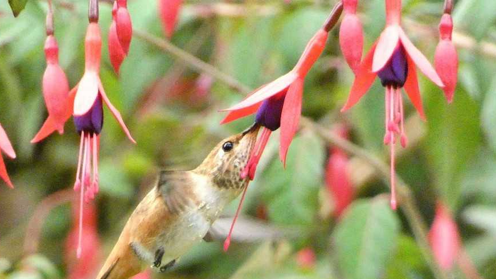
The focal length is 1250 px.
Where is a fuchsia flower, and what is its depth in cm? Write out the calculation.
Pixel: (279, 105)
Edge pixels: (224, 248), (337, 4)
Apparent size = sqrt((337 - 224)^2 + (248 - 4)^2) = 269 px
Physical size ≈ 7.0 cm
Depth = focal length * physical size / apparent size = 1250 * 7.0 / 269 = 32.5 cm
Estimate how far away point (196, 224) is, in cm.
39.5
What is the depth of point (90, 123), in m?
0.323
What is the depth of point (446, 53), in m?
0.322
